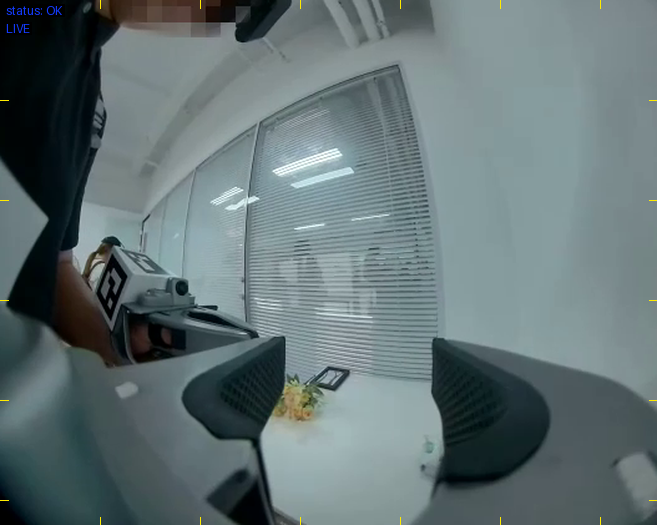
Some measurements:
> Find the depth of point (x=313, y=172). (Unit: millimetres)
1029 mm
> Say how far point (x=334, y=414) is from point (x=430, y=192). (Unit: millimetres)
923 mm
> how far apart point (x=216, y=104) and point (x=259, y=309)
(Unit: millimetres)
2872 mm
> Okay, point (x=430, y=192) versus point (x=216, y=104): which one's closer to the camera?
point (x=430, y=192)
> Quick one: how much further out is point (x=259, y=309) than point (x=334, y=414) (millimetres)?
655 mm
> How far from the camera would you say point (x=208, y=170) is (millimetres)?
1774 mm
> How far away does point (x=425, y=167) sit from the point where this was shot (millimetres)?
708 mm
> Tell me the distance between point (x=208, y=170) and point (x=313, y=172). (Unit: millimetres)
1500 mm
